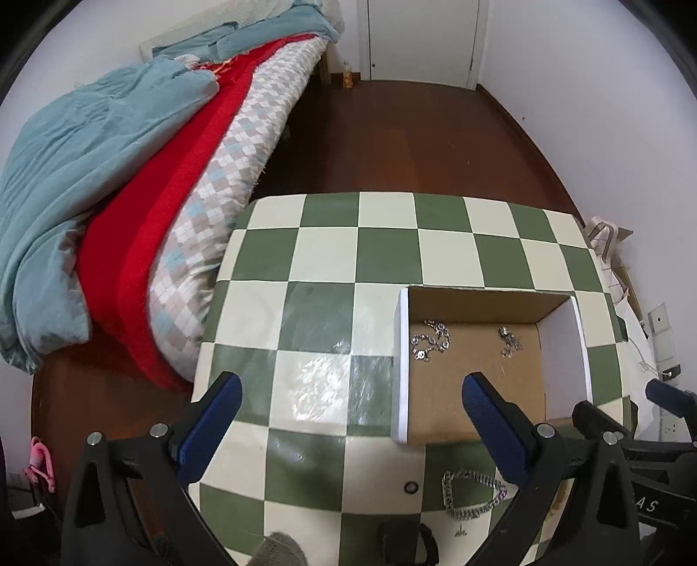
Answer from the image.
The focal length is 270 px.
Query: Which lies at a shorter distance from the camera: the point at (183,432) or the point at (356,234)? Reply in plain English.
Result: The point at (183,432) is closer to the camera.
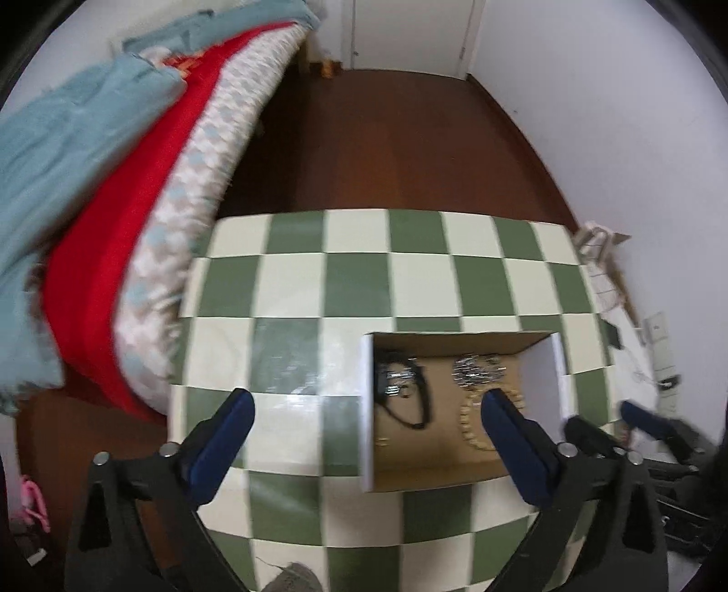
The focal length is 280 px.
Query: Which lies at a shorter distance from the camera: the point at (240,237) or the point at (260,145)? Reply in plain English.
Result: The point at (240,237) is closer to the camera.
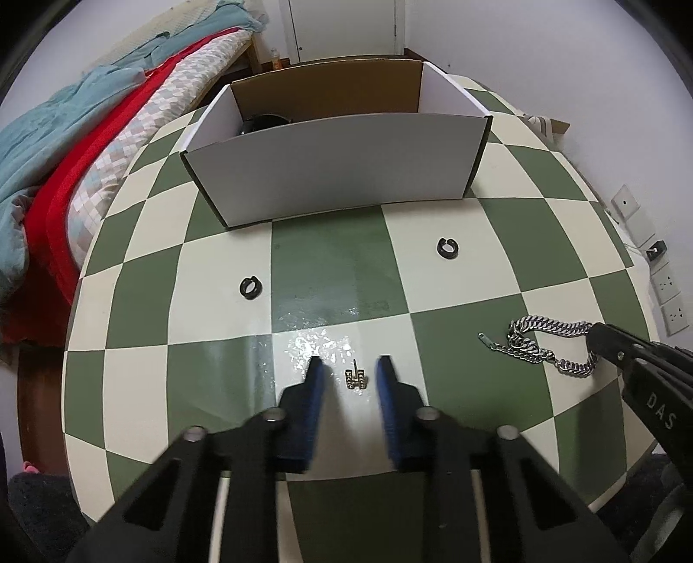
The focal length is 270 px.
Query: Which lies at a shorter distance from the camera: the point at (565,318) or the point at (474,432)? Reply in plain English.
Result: The point at (474,432) is closer to the camera.
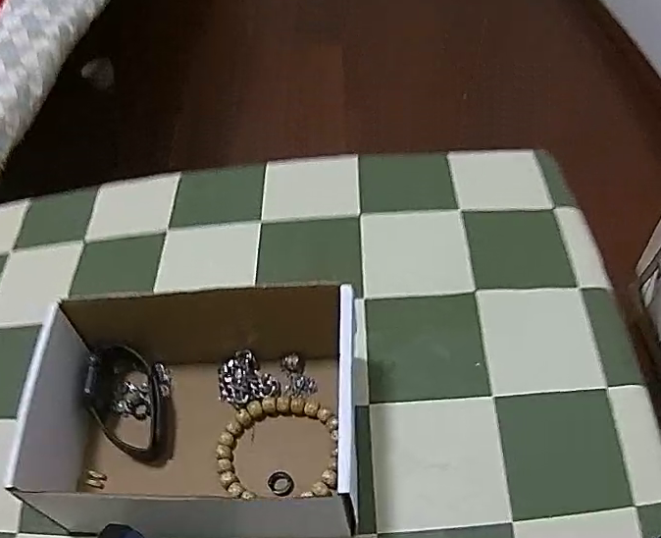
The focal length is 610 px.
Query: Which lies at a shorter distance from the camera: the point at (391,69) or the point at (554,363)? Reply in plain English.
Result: The point at (554,363) is closer to the camera.
